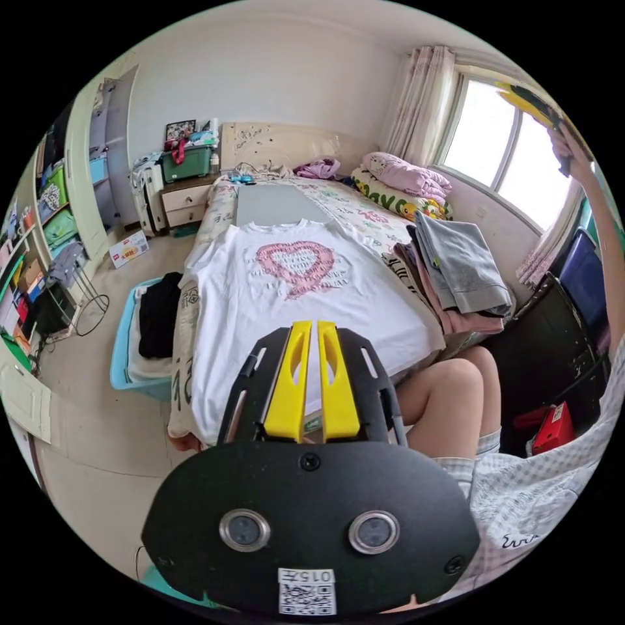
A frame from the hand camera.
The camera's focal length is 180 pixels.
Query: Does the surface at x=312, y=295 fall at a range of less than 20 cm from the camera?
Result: No
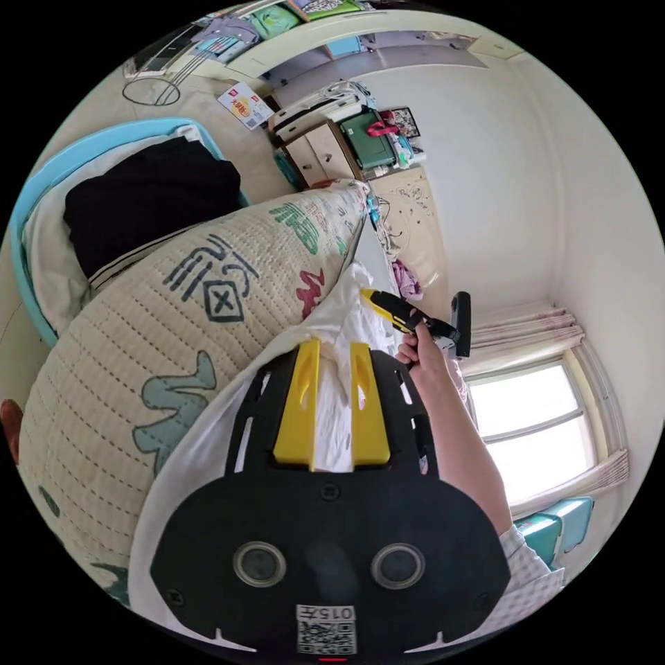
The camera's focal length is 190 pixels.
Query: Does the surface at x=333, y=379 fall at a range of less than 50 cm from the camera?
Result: Yes
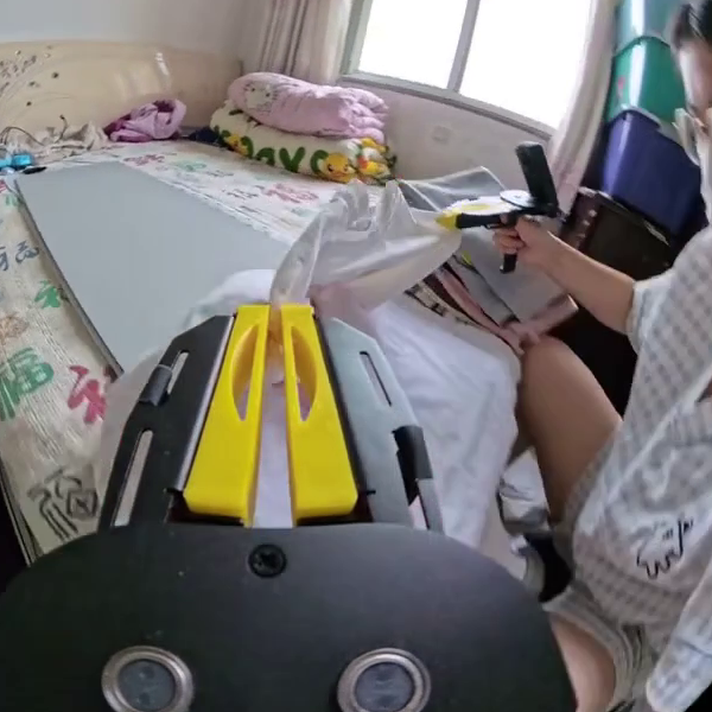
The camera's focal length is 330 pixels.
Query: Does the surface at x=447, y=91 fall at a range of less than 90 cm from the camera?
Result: No
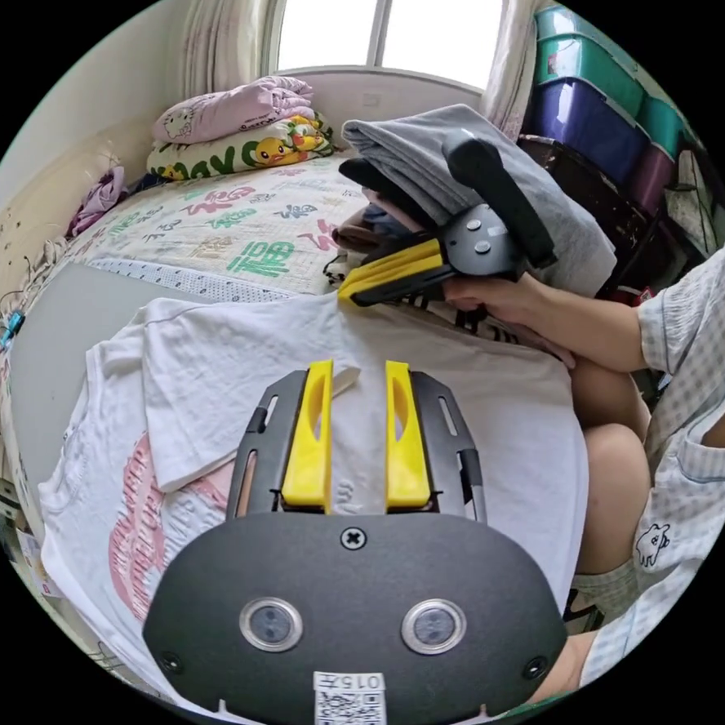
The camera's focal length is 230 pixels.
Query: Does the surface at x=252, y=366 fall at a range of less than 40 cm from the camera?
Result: Yes
